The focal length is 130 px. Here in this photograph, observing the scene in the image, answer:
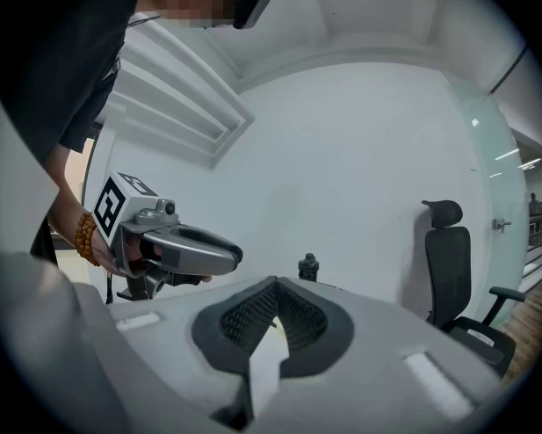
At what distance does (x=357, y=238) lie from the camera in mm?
765

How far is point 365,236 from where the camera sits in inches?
29.24

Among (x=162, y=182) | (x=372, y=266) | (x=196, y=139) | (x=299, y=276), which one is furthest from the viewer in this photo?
(x=196, y=139)

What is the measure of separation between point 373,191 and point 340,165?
11.24 inches

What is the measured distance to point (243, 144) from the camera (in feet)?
3.687

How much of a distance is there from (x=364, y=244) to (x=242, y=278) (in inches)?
38.77

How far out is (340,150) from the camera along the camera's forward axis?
811mm

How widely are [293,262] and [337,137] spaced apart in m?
0.965

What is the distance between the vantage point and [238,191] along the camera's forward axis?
3.686ft

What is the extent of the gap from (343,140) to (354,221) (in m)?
0.586

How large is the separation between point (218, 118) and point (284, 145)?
0.690 m

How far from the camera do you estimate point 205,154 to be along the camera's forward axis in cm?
118.5

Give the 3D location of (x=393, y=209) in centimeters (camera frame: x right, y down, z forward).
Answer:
(79.3, -4.2, 67.3)

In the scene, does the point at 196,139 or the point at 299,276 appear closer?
the point at 299,276

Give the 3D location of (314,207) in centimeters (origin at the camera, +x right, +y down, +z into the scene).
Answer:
(29.4, -6.2, 87.9)

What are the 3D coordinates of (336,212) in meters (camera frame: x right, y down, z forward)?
(0.434, -0.030, 0.820)

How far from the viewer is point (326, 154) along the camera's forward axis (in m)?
0.848

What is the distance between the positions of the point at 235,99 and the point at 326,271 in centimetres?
146.6

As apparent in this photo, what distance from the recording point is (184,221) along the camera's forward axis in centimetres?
101.8

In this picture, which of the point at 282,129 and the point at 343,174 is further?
the point at 282,129

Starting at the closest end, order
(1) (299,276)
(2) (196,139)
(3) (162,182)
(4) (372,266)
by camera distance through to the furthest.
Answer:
(1) (299,276), (4) (372,266), (3) (162,182), (2) (196,139)

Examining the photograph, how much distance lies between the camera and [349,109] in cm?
77.1

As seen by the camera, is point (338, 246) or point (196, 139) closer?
point (338, 246)
